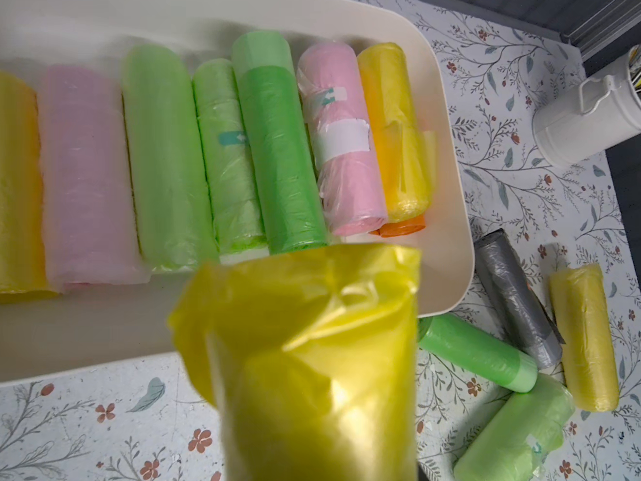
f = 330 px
the pink roll near (x=88, y=214) end-to-end length ... 5.3in.
camera range to the storage box near (x=21, y=28) ... 9.3in.
